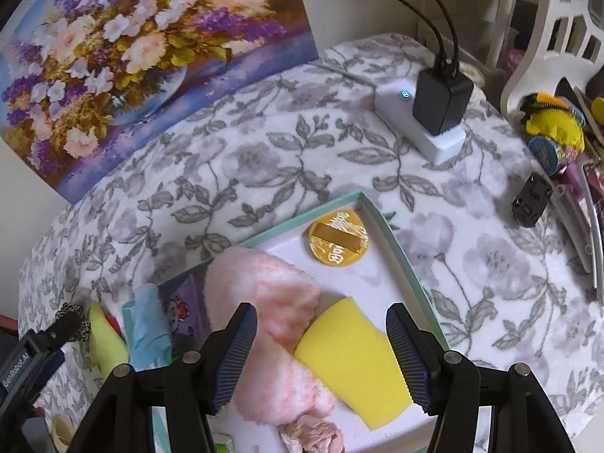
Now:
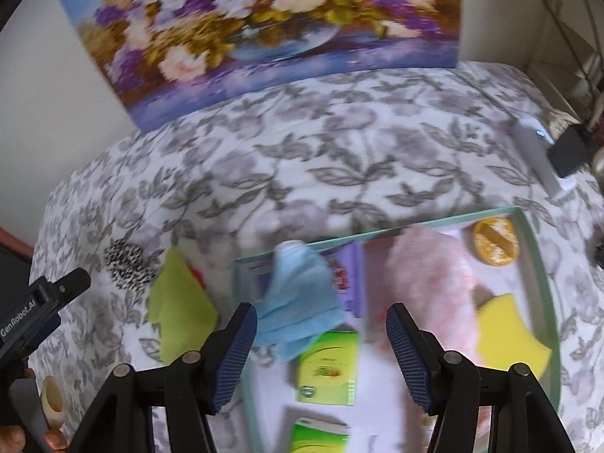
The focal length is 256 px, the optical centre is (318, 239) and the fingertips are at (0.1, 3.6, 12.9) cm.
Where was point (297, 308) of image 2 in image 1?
[146, 339]
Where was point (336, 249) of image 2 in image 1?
[180, 283]
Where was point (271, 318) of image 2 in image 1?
[137, 349]
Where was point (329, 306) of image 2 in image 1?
[157, 335]
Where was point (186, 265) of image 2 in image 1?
[104, 315]
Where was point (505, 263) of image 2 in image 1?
[352, 260]
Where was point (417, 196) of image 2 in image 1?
[256, 212]
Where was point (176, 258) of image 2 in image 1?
[97, 311]
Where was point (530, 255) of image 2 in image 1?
[389, 243]
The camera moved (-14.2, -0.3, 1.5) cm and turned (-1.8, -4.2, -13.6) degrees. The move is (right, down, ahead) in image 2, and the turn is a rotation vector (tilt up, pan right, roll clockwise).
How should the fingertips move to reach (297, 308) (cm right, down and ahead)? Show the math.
In image 1: (146, 339)
Lens distortion: too large to triangulate
Estimated depth ≈ 17.5 cm
Right of the camera = (x - centre x) · depth / focal length = (297 - 318) · 17.5 / 256 = -1.4 cm
Down from the camera = (y - centre y) · depth / focal length = (308 - 239) · 17.5 / 256 = 4.7 cm
Offset = (right, down, depth) - fingertips = (-1.4, 4.7, 17.5) - (0.1, 3.6, 12.9) = (-1.5, 1.1, 4.6) cm
If I closed now, would that point be between the fingertips? no
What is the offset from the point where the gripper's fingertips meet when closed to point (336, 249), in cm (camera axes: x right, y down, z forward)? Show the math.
In image 1: (180, 283)
Lens distortion: too large to triangulate
Estimated depth ≈ 22.0 cm
Right of the camera = (x - centre x) · depth / focal length = (336 - 318) · 22.0 / 256 = 1.5 cm
Down from the camera = (y - centre y) · depth / focal length = (249 - 239) · 22.0 / 256 = 0.9 cm
Offset = (right, down, depth) - fingertips = (1.5, 0.9, 22.0) - (0.1, 3.6, 12.9) = (1.4, -2.7, 9.1) cm
If I closed now, would that point be between the fingertips? no
